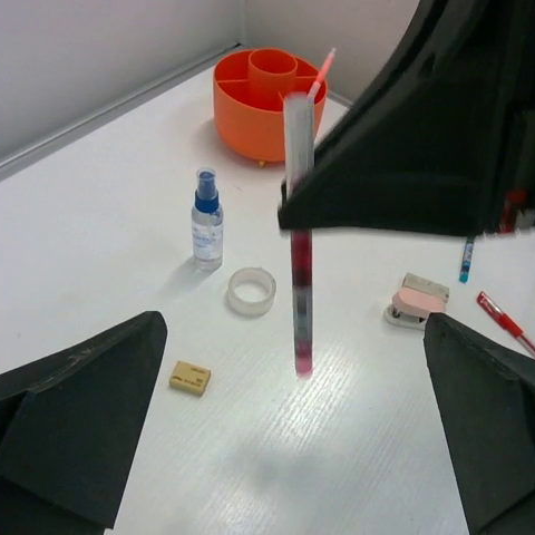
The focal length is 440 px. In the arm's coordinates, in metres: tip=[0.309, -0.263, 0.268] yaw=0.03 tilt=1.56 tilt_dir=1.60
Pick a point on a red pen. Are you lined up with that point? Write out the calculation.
Red pen: pixel (496, 312)
Where the gripper would land, going straight down: (254, 495)
Gap right in the picture ≈ 0.264 m
Gap up in the picture ≈ 0.202 m
Picture right, in the arm's axes = (cos(yaw), sin(yaw)) = (cos(0.03), sin(0.03)) = (1.000, 0.030)
Picture up, in the arm's axes = (-sin(yaw), cos(yaw)) = (-0.030, 1.000)
Move = gap right × picture right + gap up × picture up = 0.264 × (1.000, 0.030) + 0.202 × (-0.030, 1.000) = (0.258, 0.210) m
New position = tip + move = (0.309, -0.263) + (0.258, 0.210) = (0.567, -0.053) m
Distance to move = √(0.258² + 0.210²) = 0.333 m
Lined up (within 0.02 m)? 0.333 ≥ 0.02, so no
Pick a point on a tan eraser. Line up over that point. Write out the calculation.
Tan eraser: pixel (188, 378)
Where the gripper would land, going straight down: (254, 495)
Gap right in the picture ≈ -0.067 m
Gap up in the picture ≈ 0.093 m
Picture right, in the arm's axes = (cos(yaw), sin(yaw)) = (cos(0.03), sin(0.03)) = (1.000, 0.030)
Picture up, in the arm's axes = (-sin(yaw), cos(yaw)) = (-0.030, 1.000)
Move = gap right × picture right + gap up × picture up = -0.067 × (1.000, 0.030) + 0.093 × (-0.030, 1.000) = (-0.070, 0.091) m
New position = tip + move = (0.309, -0.263) + (-0.070, 0.091) = (0.239, -0.172) m
Distance to move = √((-0.070)² + 0.091²) = 0.115 m
Lined up already (within 0.02 m)? 0.115 ≥ 0.02, so no
